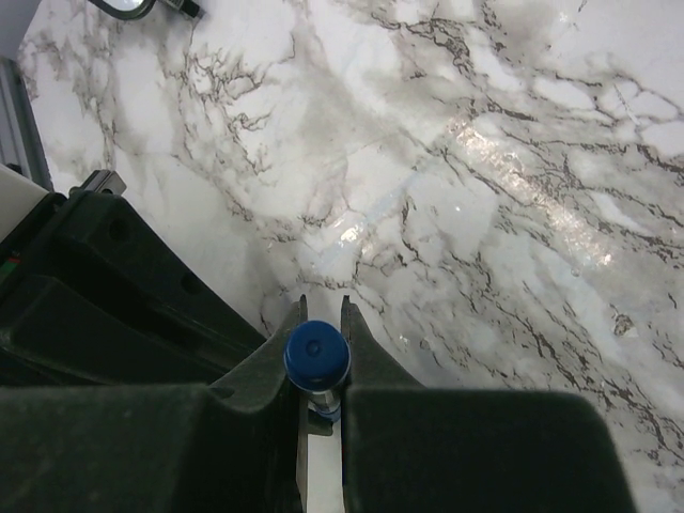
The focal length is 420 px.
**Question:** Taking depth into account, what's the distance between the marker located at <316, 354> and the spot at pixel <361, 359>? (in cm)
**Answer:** Looks like 1.1 cm.

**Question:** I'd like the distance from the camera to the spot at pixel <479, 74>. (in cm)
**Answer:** It's roughly 17.5 cm from the lens.

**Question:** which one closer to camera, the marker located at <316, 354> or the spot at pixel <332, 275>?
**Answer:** The marker located at <316, 354>, by the look of it.

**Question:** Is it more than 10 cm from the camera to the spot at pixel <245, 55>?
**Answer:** Yes

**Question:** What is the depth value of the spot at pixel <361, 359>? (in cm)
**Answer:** It's about 9.2 cm away.

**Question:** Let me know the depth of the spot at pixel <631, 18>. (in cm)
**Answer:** Roughly 14.7 cm from the viewpoint.

